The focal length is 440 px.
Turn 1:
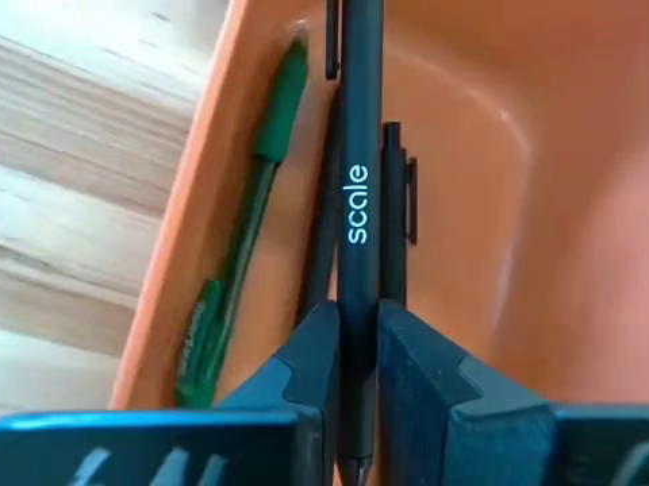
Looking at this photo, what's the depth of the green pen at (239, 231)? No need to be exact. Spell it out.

One hundred thirty-nine millimetres.

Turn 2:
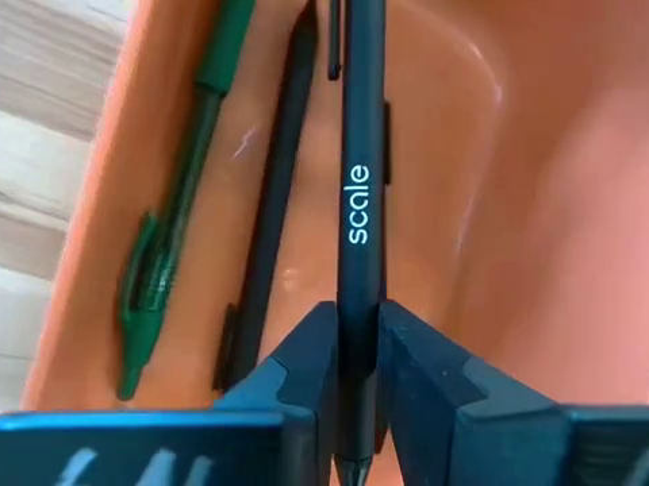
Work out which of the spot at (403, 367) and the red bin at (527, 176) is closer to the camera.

The spot at (403, 367).

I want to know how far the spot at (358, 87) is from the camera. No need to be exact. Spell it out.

Ninety-eight millimetres.

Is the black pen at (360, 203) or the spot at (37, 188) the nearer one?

The black pen at (360, 203).

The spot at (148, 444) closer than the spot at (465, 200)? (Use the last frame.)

Yep.

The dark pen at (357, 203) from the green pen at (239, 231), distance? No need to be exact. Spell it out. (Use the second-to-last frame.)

Fifty-four millimetres.

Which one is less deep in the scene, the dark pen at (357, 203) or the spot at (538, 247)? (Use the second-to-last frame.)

The dark pen at (357, 203).

